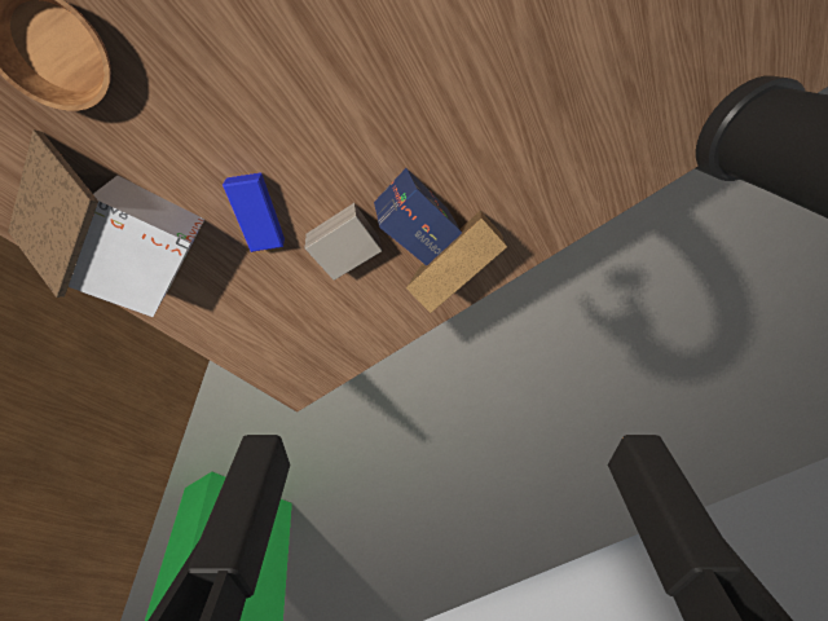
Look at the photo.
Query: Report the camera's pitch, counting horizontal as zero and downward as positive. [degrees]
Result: 51
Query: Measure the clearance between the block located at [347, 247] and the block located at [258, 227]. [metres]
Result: 0.020
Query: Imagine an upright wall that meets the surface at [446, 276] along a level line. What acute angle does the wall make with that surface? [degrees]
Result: 63
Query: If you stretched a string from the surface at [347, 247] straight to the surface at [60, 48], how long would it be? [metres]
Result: 0.226
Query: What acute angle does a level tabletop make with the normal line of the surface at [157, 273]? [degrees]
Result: 90
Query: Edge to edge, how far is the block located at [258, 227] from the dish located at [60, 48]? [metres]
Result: 0.084
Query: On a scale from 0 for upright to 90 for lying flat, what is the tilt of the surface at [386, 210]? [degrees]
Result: 1
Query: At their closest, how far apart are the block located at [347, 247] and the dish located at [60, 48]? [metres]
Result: 0.163
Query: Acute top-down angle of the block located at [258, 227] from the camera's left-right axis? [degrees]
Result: 85
